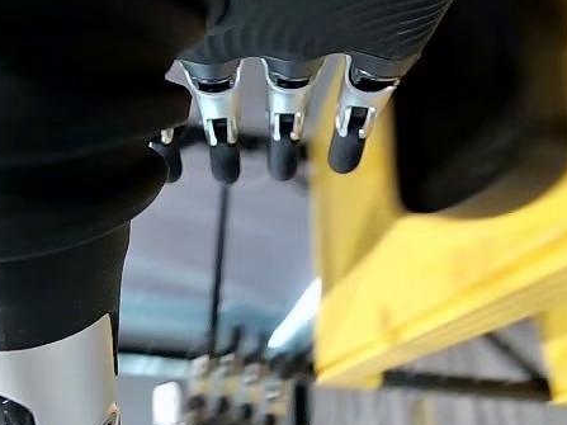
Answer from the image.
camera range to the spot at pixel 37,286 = 0.062 meters
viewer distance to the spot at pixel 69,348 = 0.074 meters
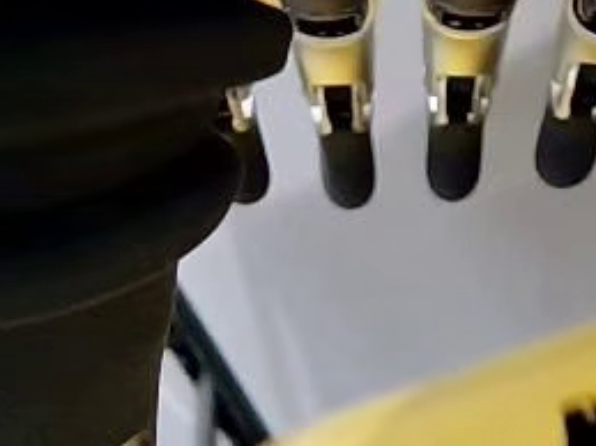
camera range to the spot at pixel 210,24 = 0.063 meters
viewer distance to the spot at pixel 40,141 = 0.058 meters
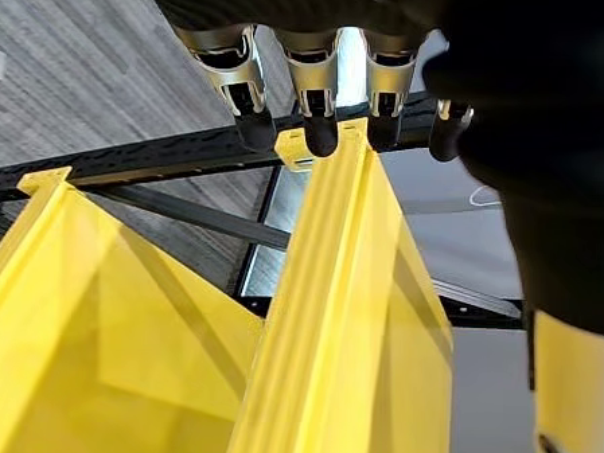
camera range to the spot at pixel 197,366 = 0.634 meters
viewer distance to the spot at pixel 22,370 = 0.436 meters
